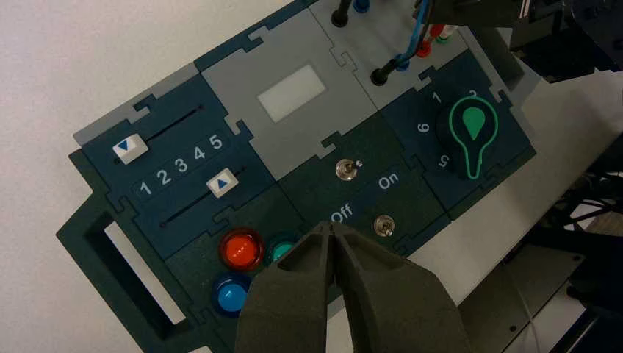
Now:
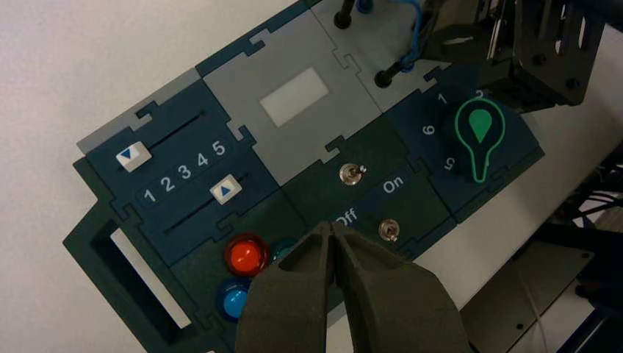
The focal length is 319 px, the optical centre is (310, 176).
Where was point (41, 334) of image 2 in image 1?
[30, 332]
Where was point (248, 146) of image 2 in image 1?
[245, 141]
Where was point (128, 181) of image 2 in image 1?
[124, 173]
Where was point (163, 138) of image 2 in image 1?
[160, 131]
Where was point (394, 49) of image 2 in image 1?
[390, 47]
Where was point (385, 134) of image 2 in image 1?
[380, 131]
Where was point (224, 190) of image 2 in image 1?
[221, 184]
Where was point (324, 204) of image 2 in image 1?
[320, 199]
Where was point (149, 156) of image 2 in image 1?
[146, 148]
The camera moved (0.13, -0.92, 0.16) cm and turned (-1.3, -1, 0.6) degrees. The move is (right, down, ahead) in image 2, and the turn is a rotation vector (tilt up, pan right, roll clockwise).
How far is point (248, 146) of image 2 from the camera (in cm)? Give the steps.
In image 1: (245, 141)
Lens distortion: small
With the camera's turn undone = (245, 141) rotated by (1.3, 1, -0.6) degrees = (250, 134)
Disparity in y = 134 − 146 = -12 px
Pixels from centre = 134 − 176 = -42 px
Depth = (focal length × move down − pixels from centre × move ahead) ÷ disparity = (319 × (-0.92) − (-42) × 0.16) ÷ (-12) = (-293.48 − (-6.72)) ÷ (-12) = -286.76 ÷ (-12) = 23.9 cm
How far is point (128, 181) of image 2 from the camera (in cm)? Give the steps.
In image 1: (124, 173)
Lens distortion: small
With the camera's turn undone = (124, 173) rotated by (1.3, 1, -0.6) degrees = (131, 168)
Disparity in y = 168 − 181 = -13 px
Pixels from centre = 168 − 176 = -8 px
Depth = (focal length × move down − pixels from centre × move ahead) ÷ disparity = (319 × (-0.92) − (-8) × 0.16) ÷ (-13) = (-293.48 − (-1.28)) ÷ (-13) = -292.2 ÷ (-13) = 22.5 cm
